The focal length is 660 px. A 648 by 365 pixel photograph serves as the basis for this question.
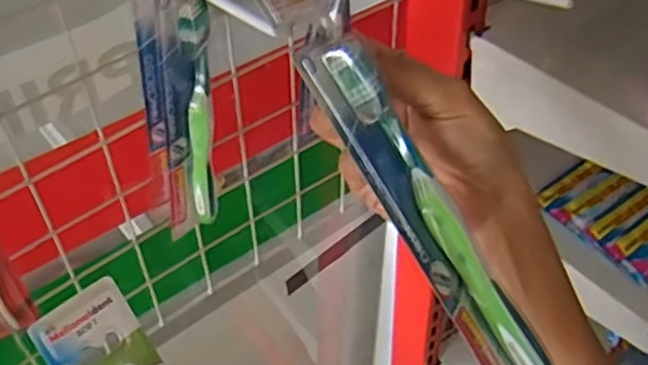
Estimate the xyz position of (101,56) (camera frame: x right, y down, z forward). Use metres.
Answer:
(-0.151, -0.085, 0.446)

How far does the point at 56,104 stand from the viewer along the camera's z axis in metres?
0.44

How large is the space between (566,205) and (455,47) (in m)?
0.18

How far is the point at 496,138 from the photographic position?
0.31m

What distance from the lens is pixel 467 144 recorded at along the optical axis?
30.9cm

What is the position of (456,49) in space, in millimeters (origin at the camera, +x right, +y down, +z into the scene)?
(107, -108, 549)

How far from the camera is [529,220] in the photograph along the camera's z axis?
1.102 feet

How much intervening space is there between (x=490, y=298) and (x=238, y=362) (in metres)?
1.27

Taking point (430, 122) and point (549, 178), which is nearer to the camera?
point (430, 122)

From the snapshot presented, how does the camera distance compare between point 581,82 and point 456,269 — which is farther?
point 581,82

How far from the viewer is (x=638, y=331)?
535 millimetres

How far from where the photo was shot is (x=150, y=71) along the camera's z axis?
0.42m

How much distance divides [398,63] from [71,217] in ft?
0.96

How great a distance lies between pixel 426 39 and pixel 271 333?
1.01 meters

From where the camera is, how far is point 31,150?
0.44 m

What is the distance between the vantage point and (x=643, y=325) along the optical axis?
20.88 inches

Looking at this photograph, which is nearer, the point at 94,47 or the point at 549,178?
the point at 94,47

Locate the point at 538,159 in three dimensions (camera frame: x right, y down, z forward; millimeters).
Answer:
(196, -20, 618)

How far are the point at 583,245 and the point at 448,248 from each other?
33.0 cm

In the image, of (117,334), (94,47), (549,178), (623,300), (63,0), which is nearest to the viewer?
(117,334)

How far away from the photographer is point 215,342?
1.48 meters

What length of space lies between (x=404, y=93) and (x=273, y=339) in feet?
3.99

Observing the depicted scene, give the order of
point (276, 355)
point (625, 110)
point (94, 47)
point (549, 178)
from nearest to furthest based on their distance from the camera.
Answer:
point (94, 47), point (625, 110), point (549, 178), point (276, 355)
